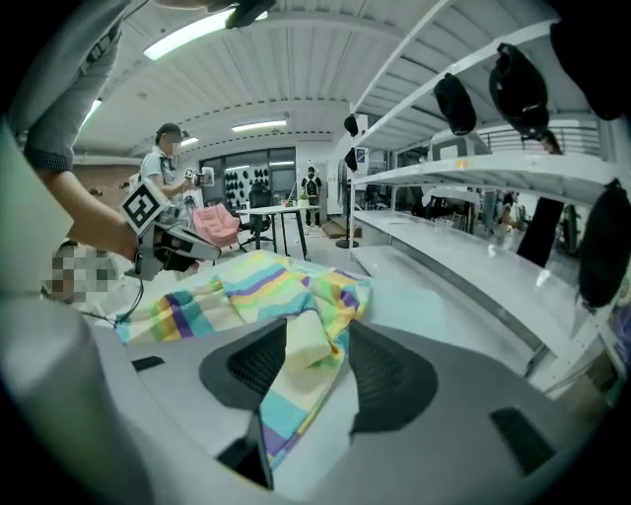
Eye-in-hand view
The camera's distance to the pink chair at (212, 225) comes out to 2128 millimetres.
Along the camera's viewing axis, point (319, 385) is 137 millimetres out.
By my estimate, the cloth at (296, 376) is 146 millimetres from the camera.
